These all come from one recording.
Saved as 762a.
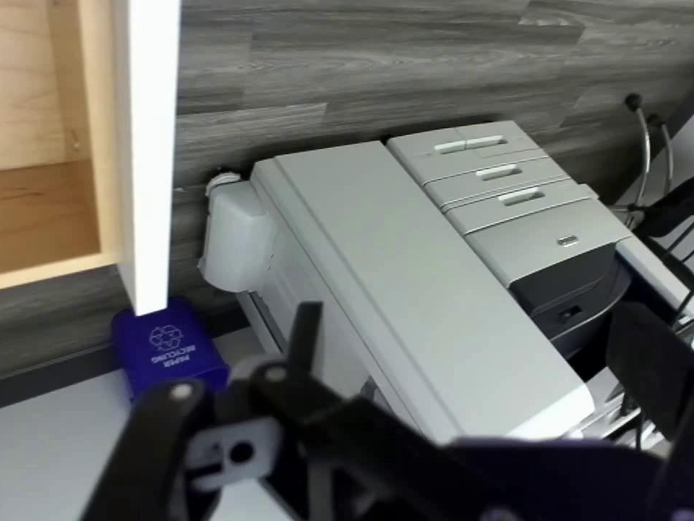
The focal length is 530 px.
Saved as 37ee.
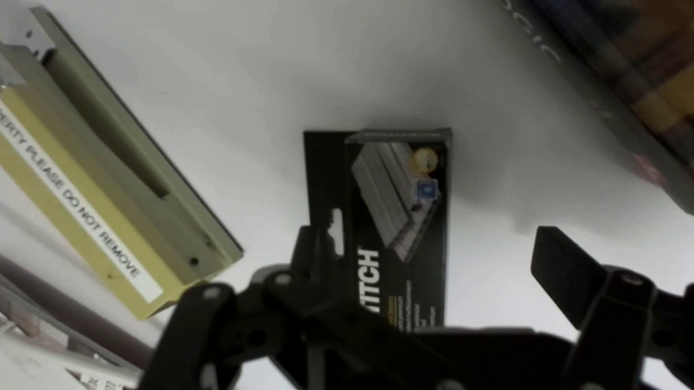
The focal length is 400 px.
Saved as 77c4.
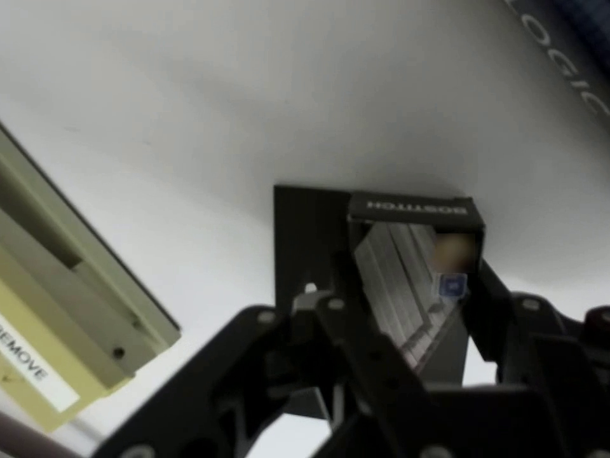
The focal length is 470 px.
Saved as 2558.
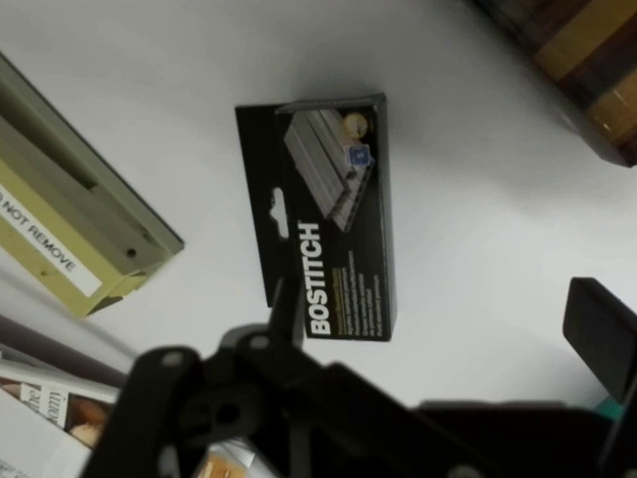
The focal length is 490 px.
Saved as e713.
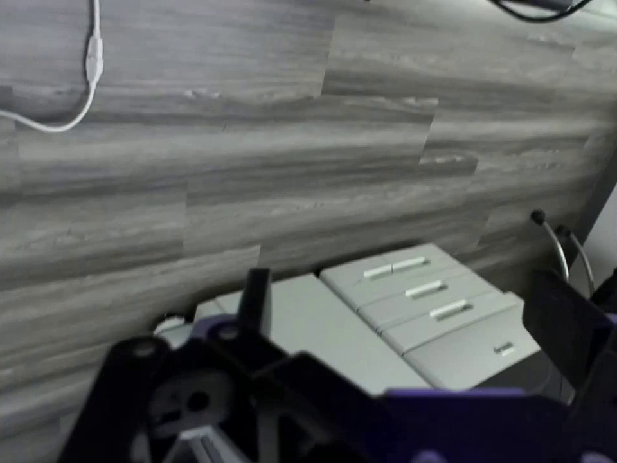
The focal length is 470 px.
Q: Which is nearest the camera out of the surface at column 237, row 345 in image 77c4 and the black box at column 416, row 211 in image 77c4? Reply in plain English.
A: The surface at column 237, row 345 in image 77c4, it seems.
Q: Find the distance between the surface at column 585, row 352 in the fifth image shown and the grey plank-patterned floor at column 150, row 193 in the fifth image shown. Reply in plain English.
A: approx 1.08 metres
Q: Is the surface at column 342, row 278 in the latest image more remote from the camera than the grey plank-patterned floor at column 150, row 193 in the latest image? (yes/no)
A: yes
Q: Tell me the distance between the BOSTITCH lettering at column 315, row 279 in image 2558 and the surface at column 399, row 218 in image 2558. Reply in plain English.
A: The distance is about 0.05 metres.
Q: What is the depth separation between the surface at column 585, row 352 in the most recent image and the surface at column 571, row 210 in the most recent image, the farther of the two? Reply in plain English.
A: I'd say 2.65 metres.
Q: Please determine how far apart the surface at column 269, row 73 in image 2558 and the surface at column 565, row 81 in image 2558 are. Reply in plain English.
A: Best guess: 0.13 metres.
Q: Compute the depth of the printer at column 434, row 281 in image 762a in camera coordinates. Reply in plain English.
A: Close to 1.21 metres.
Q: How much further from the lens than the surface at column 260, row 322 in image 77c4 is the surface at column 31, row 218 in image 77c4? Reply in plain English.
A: 0.08 metres behind.
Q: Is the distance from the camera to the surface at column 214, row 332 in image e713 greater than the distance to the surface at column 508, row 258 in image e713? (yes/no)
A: no
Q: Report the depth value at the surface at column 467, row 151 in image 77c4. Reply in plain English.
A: I'd say 0.16 metres.
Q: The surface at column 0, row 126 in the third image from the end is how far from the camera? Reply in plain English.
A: Around 0.21 metres.
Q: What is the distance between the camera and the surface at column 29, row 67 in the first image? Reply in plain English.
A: About 0.31 metres from the camera.
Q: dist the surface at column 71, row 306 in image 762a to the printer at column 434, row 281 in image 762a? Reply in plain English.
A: It comes to 0.95 metres.
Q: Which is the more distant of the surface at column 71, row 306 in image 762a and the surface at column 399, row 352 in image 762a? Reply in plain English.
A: The surface at column 71, row 306 in image 762a is the farther one.
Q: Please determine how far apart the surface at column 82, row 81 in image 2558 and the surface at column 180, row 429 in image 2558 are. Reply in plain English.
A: Close to 0.22 metres.
